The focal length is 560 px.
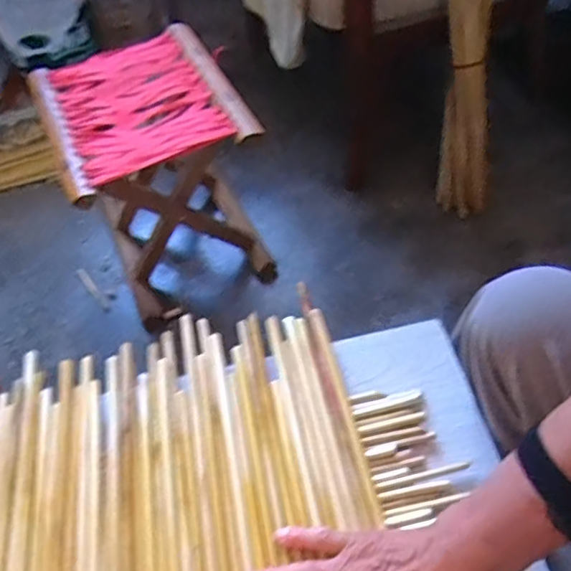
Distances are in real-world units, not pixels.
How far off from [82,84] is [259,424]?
0.612 meters

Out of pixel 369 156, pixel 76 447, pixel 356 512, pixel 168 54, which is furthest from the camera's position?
pixel 369 156

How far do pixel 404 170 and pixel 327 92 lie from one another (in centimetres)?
20.0

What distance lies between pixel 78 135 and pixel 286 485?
55.6cm

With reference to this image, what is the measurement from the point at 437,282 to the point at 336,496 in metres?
0.570

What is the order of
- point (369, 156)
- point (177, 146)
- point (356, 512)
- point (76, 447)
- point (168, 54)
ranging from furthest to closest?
1. point (369, 156)
2. point (168, 54)
3. point (177, 146)
4. point (76, 447)
5. point (356, 512)

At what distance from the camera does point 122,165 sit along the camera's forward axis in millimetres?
727

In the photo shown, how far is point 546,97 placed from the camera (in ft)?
3.523

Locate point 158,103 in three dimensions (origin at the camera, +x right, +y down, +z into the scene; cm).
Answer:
(-18.5, -26.4, 81.3)

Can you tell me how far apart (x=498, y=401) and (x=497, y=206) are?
1.984 ft

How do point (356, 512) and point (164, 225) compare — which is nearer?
point (356, 512)

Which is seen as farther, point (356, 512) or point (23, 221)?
point (23, 221)

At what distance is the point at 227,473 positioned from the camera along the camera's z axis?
1.549ft

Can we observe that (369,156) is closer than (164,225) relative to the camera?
No

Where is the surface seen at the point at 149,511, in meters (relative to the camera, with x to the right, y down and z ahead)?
(-0.111, 0.184, 0.457)

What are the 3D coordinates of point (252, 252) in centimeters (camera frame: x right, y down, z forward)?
(-5.8, -5.7, 97.7)

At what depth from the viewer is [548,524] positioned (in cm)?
34.1

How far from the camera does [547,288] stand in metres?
0.432

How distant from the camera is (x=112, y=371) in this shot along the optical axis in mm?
523

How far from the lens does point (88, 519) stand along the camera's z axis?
17.93 inches

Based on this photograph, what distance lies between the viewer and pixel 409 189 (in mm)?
1046

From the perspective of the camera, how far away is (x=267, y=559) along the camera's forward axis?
43.3cm

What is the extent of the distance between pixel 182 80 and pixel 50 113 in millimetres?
194
